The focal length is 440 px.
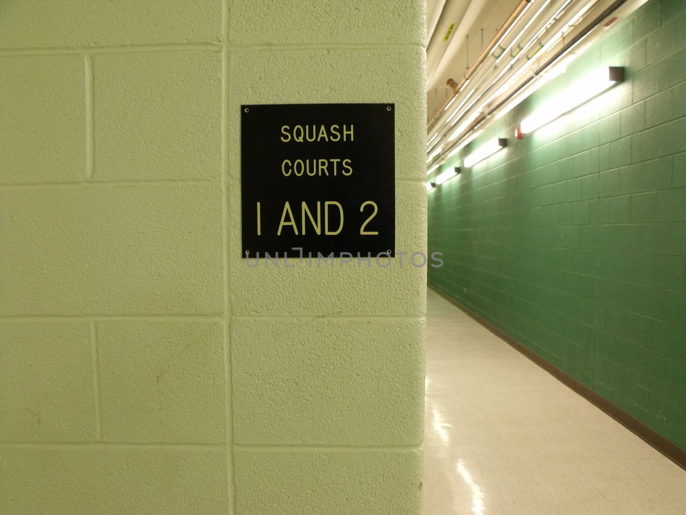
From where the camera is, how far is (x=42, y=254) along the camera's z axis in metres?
1.17

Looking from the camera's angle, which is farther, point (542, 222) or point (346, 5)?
point (542, 222)

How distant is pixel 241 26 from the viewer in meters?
1.12

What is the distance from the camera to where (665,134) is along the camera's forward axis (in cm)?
257

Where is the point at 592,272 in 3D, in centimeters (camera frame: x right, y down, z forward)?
(192, 12, 339)

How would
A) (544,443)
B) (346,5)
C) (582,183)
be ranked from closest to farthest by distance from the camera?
(346,5), (544,443), (582,183)

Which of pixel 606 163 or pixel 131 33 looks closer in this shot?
pixel 131 33

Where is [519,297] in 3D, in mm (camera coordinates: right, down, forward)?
(1936, 434, 4832)

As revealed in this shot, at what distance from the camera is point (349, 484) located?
1.15 m

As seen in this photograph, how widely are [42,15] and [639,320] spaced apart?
3.35m

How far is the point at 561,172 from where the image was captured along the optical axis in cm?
383

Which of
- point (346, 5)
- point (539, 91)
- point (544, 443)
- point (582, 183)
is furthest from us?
point (539, 91)

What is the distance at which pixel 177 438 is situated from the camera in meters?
1.17

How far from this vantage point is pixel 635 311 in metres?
2.89

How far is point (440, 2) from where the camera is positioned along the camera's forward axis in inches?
122

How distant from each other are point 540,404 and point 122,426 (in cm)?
306

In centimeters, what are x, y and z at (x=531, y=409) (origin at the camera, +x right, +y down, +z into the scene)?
(138, 111, 324)

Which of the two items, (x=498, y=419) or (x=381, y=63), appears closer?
(x=381, y=63)

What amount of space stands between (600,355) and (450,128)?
11.2 feet

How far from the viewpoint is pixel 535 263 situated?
175 inches

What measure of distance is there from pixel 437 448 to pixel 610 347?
4.98 feet

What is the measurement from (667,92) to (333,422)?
8.91ft

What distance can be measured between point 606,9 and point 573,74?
1.05m
